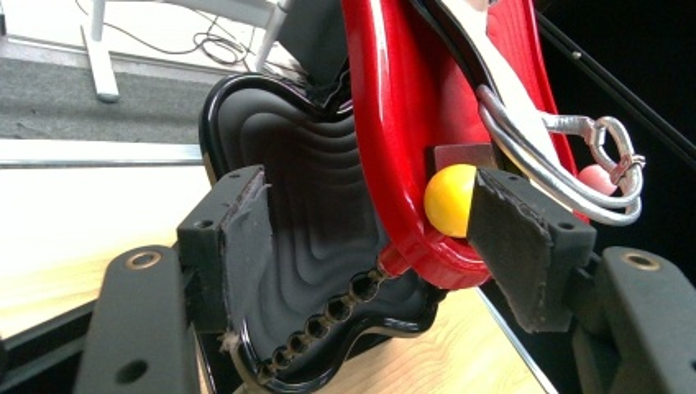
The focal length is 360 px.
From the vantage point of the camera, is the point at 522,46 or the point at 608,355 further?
the point at 522,46

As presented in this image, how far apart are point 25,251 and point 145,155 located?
0.996 meters

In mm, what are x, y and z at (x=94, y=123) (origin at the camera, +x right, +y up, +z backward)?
(-882, 255, -1228)

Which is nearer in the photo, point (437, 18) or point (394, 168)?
point (394, 168)

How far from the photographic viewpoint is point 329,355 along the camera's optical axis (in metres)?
0.339

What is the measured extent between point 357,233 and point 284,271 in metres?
0.102

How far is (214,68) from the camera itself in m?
1.799

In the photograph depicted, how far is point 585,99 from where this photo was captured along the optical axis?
105.1 cm

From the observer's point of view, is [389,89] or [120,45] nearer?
[389,89]

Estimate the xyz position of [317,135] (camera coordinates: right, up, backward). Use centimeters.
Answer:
(-3.4, 6.9, -39.9)

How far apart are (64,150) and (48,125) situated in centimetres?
11.8

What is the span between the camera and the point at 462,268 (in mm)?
176

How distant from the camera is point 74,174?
42.3 centimetres

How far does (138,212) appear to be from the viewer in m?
0.435

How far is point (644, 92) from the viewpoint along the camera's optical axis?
0.958m

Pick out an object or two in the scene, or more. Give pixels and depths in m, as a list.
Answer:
- stand (373, 192): 0.168 m

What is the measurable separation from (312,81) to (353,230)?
6.349 ft

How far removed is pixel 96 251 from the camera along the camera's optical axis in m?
0.381
